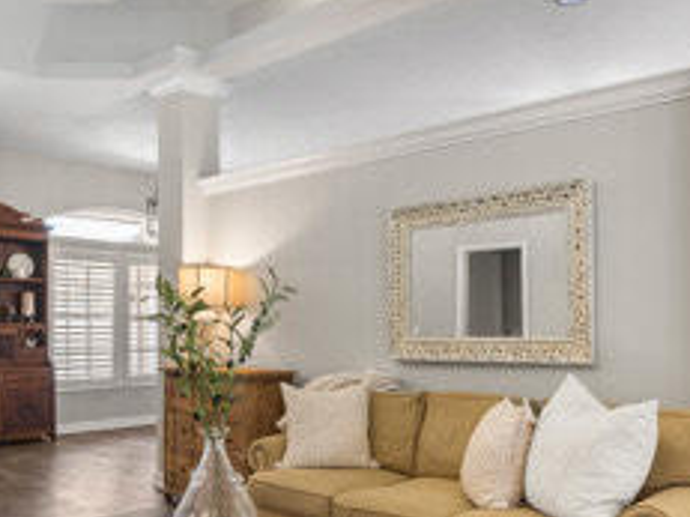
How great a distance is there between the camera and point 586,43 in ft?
16.5

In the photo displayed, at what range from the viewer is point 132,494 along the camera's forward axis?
16.6 feet

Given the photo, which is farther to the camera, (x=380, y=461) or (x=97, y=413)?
(x=97, y=413)

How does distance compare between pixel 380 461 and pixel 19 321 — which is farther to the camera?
pixel 19 321

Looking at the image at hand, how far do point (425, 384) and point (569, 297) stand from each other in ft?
3.19

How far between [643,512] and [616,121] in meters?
1.77

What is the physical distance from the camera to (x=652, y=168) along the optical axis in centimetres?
328

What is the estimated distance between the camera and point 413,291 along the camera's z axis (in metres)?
4.13

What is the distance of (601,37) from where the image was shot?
193 inches

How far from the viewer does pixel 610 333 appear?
3.36 m

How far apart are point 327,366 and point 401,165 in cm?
128

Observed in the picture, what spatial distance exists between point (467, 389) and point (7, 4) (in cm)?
399

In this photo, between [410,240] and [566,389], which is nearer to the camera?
[566,389]

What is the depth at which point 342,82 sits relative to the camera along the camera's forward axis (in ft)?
18.8

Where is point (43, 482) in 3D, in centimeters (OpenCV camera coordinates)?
(-227, 169, 538)

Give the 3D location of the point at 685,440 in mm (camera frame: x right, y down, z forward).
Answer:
(1265, 690, 2774)

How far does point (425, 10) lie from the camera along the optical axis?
14.4ft

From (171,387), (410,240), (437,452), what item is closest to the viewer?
(437,452)

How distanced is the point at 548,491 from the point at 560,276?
1.16 meters

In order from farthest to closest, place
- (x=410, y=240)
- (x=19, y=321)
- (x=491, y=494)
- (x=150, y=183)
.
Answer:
(x=150, y=183) > (x=19, y=321) > (x=410, y=240) > (x=491, y=494)

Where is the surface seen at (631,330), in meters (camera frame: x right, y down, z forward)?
(1.25, 0.33, 3.29)

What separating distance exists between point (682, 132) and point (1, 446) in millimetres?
6363

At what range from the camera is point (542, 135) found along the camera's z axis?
368 centimetres
